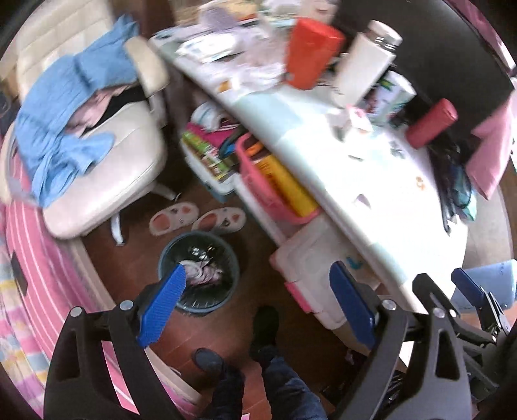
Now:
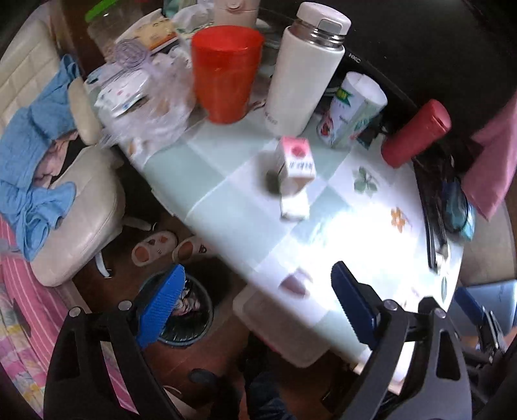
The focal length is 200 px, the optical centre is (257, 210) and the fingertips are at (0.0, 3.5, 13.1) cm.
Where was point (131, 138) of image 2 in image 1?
[227, 78]
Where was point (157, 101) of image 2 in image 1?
[250, 58]
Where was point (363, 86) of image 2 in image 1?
[400, 80]
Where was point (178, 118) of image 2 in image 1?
[276, 71]
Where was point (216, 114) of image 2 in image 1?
[297, 79]
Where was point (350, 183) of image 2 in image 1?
[387, 148]
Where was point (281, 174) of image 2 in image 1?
[345, 128]
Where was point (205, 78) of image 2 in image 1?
[301, 50]
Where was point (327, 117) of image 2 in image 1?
[371, 100]
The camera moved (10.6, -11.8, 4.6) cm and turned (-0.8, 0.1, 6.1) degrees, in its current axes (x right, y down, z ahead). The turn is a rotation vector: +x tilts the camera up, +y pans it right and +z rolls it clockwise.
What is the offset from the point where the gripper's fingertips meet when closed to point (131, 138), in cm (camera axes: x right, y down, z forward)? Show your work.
Same point in image 1: (227, 78)
Lens distortion: too large to triangulate
Depth ~ 23.1 cm
Right of the camera ~ -18.0 cm
Down from the camera ~ -10.3 cm
Offset = (right, down, depth) - fingertips = (-18.0, -10.3, 23.1) - (0.0, 3.5, 13.1) = (-18.0, -13.8, 10.0) cm
Between the fingers? no
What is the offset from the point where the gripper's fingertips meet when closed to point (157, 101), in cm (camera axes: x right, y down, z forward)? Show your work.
Same point in image 1: (250, 58)
Lens distortion: too large to triangulate
Depth ~ 22.0 cm
Right of the camera ~ -13.8 cm
Down from the camera ~ -15.1 cm
Offset = (right, down, depth) - fingertips = (-13.8, -15.1, 22.0) - (0.0, 3.5, 13.1) = (-13.8, -18.6, 8.9) cm
Between the fingers? no
